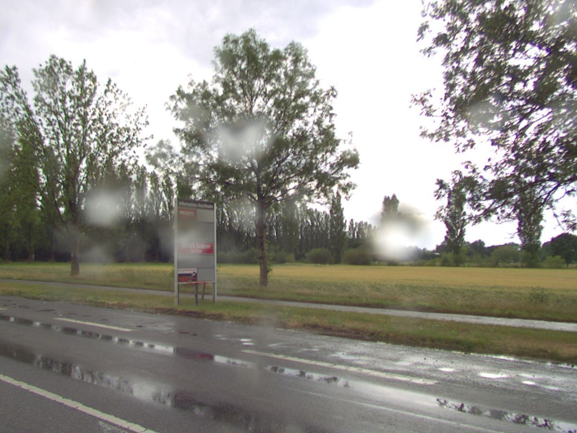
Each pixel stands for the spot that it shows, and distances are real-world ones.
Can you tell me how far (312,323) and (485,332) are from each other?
3722 mm

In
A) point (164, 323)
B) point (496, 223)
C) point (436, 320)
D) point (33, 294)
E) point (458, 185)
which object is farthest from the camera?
point (33, 294)

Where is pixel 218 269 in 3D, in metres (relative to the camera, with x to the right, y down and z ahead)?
(-2.38, 1.73, 15.81)

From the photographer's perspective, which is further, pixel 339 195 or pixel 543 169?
pixel 339 195

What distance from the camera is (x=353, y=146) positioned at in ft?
73.6

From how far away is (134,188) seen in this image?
33.5m

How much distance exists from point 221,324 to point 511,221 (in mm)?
11017

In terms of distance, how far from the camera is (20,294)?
19.1 metres

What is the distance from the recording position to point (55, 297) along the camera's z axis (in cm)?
1805

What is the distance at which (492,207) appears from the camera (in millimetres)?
16221

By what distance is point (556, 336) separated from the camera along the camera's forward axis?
1052 centimetres

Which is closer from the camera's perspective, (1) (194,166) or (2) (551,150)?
(2) (551,150)

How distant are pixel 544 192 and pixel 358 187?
6.57 meters

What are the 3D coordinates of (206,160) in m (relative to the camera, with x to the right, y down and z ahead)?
(-3.69, -2.43, 21.20)

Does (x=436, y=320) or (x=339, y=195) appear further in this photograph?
(x=339, y=195)

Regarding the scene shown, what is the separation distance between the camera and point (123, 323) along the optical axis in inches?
419

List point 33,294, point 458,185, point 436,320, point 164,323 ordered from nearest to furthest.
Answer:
point 164,323 < point 436,320 < point 458,185 < point 33,294

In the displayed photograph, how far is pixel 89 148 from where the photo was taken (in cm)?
3129

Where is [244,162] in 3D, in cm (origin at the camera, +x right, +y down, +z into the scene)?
(-181, -212, 1932)

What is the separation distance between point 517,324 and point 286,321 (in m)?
5.96

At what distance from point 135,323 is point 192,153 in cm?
1114

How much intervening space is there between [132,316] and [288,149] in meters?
8.50

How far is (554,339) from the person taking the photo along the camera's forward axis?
1019 centimetres
